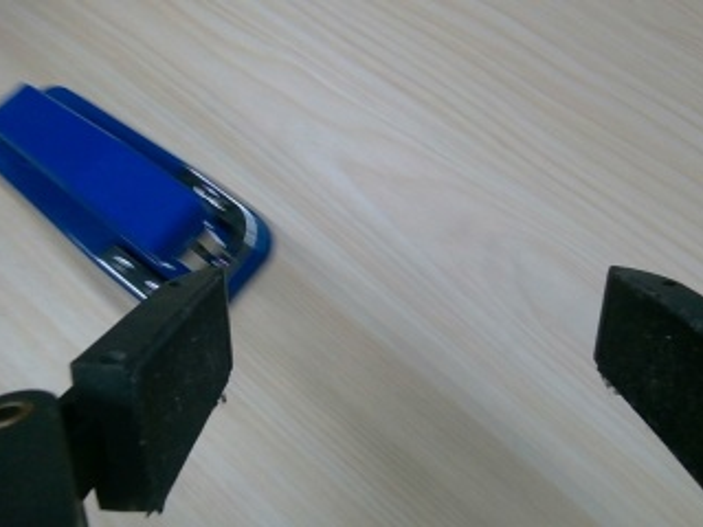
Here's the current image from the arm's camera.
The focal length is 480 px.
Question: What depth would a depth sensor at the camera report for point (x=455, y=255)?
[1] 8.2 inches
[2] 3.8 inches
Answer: 1

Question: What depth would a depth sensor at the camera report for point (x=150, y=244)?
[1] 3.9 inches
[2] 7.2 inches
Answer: 2

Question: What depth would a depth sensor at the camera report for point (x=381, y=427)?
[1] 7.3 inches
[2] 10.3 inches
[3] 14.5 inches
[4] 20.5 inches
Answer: 1

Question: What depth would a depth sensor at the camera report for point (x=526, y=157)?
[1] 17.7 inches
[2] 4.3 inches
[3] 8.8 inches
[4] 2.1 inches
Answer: 3

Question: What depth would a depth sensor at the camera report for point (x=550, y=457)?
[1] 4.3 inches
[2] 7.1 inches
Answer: 2

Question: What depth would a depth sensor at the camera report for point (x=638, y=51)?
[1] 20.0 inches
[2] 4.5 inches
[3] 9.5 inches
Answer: 3

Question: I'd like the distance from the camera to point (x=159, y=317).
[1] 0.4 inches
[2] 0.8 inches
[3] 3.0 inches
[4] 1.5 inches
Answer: 3

